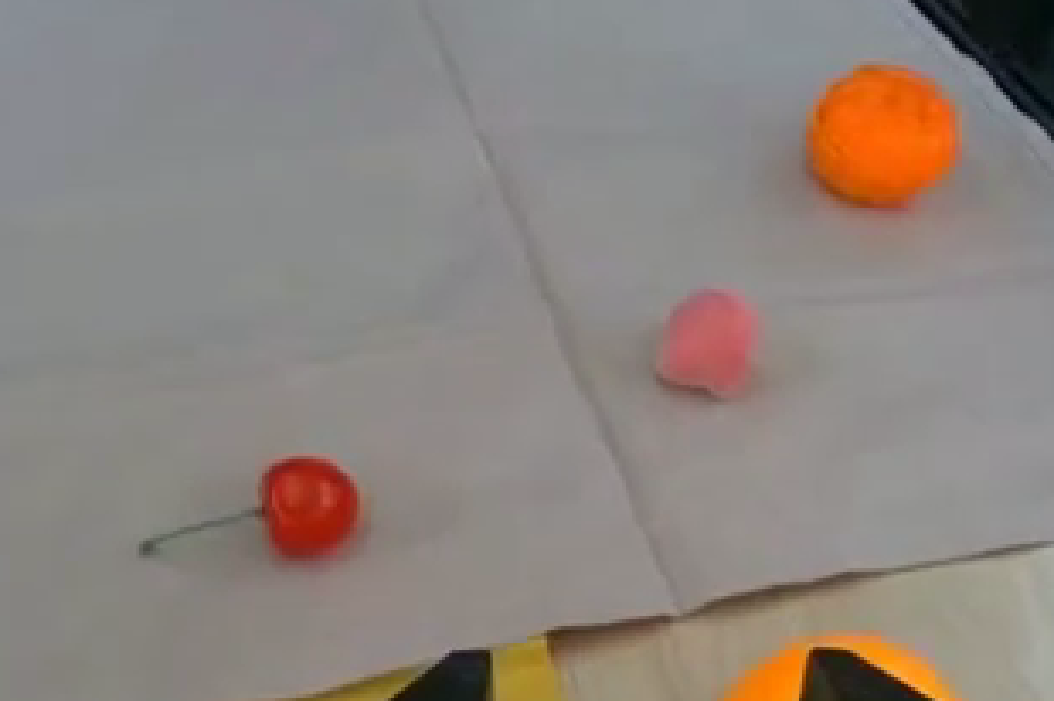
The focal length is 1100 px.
The width of the orange ball at <885, 117> is 50 mm.
From the lens, the orange ball at <885, 117> is about 383 mm away.
